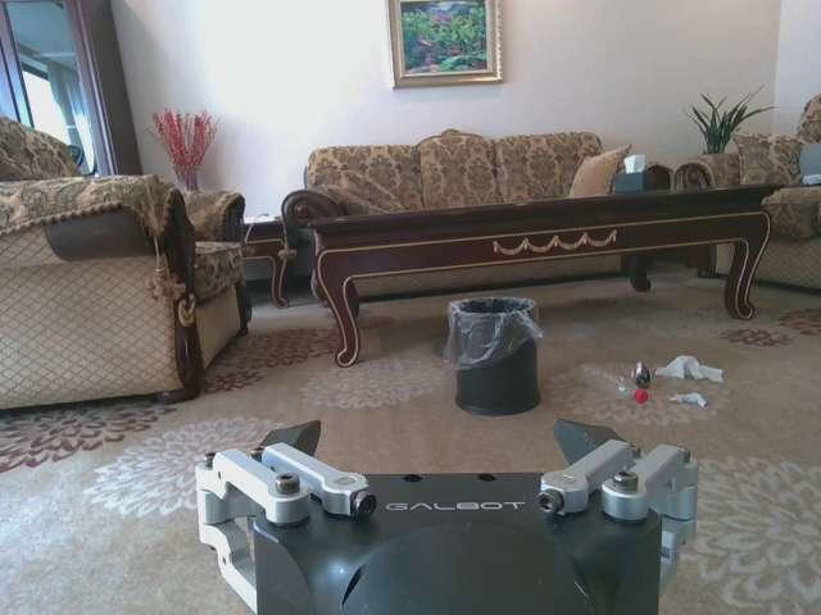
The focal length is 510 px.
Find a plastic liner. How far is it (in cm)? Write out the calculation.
Location: (489, 326)
Endpoints: (449, 336), (537, 325)
Size in pixels = √((537 - 449)² + (336 - 325)²) = 89 px
Physical size ≈ 21.4 cm
Distance from the camera = focal length · physical size / size in pixels = 510 · 21.4 / 89 = 122.6 cm
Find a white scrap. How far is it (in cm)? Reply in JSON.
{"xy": [685, 365], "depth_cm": 139.0}
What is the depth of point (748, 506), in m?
0.82
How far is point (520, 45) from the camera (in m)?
3.56
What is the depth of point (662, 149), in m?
3.79
